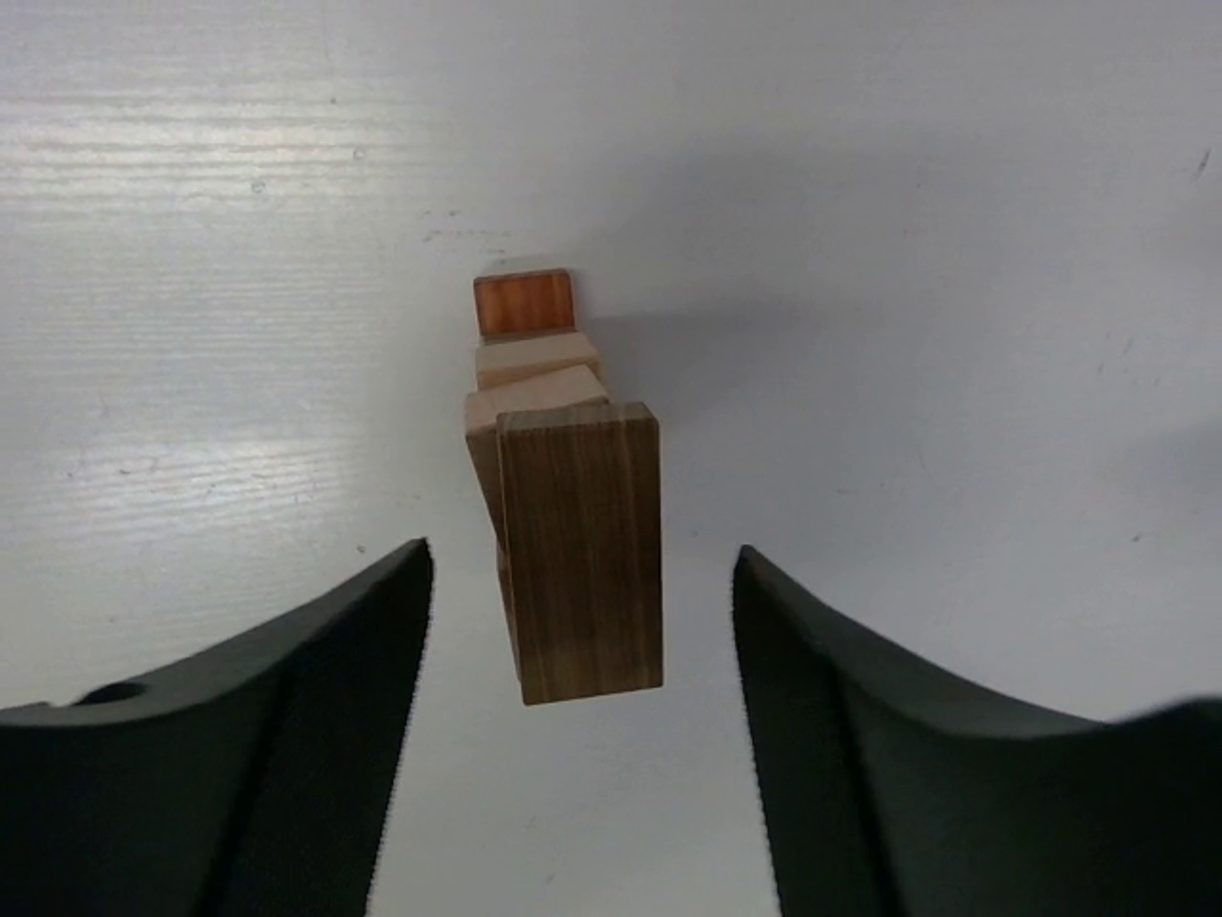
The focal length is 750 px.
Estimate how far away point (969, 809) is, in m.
0.052
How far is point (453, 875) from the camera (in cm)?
32.1
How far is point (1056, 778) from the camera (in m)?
0.046
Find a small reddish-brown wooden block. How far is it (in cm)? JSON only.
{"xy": [516, 304], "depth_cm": 22.9}
